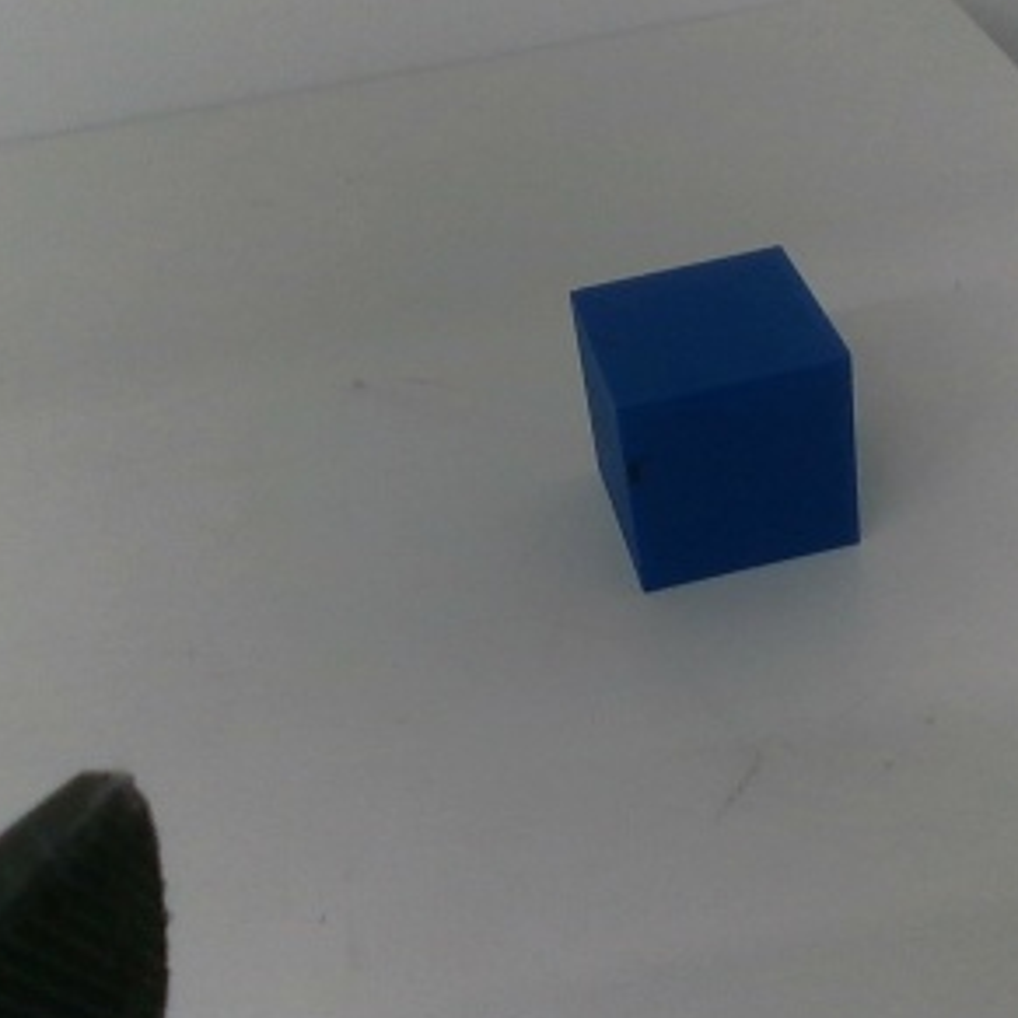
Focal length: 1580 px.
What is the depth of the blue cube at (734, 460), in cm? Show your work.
Real size ≈ 6.8 cm
Endpoints: (692, 268), (757, 565)
Size in the image = √((757 − 692)² + (565 − 268)²) = 304 px
Distance from the camera = focal length × real size / size in the image = 1580 × 6.8 / 304 = 35.3 cm
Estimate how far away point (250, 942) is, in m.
0.287
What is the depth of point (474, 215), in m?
0.515
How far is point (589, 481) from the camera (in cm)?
38.7
